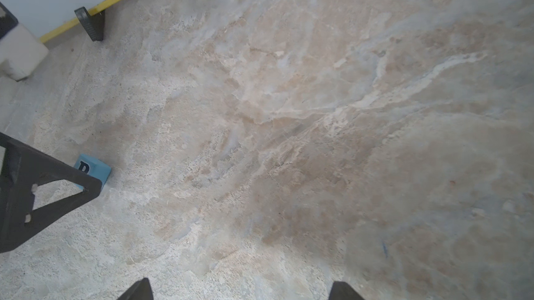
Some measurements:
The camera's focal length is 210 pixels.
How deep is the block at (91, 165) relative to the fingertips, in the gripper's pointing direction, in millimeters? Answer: 131 millimeters.
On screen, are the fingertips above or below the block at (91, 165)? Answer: Below.
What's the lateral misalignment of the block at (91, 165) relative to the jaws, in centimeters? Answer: Left: 15.3 centimeters.
